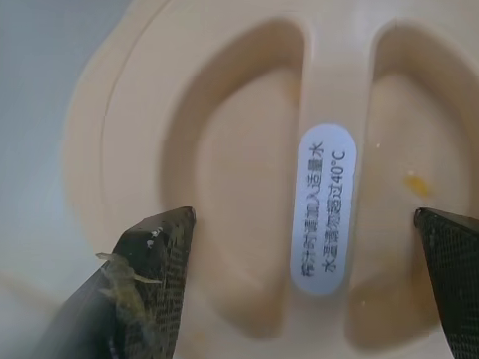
[request] Looking at the white sticker, how wide is it, in centimetres? Tell me briefly.
[reply] Somewhere near 1.3 centimeters.
